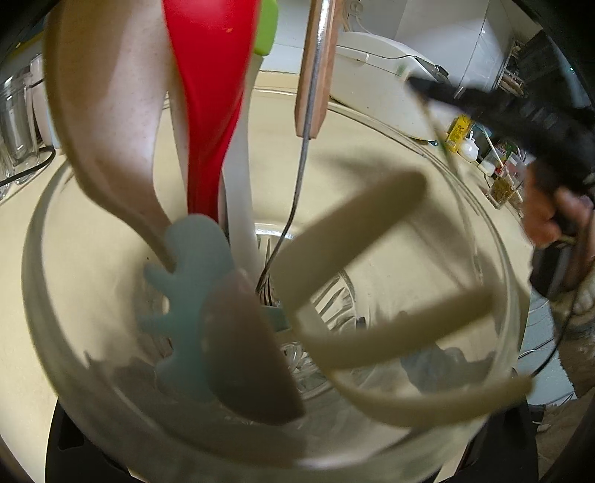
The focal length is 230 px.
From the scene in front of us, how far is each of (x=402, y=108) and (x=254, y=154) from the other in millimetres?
320

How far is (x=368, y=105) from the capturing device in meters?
0.385

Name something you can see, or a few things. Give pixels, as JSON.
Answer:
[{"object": "round clear glass jar", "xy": [89, 389]}]

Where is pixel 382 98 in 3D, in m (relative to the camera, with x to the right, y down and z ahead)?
(0.179, -0.302, 0.350)

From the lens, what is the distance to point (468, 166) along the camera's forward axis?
50.1 cm

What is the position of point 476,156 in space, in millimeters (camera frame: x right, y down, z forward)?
(607, -310, 518)

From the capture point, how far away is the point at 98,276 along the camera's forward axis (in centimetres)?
11.2

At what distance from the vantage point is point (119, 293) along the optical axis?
0.361 feet

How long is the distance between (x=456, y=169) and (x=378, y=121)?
23.0 centimetres

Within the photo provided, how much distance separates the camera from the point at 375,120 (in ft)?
1.301

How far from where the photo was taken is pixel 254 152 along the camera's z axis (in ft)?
0.783

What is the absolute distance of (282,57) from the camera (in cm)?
41.4

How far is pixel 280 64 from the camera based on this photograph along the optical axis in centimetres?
43.3
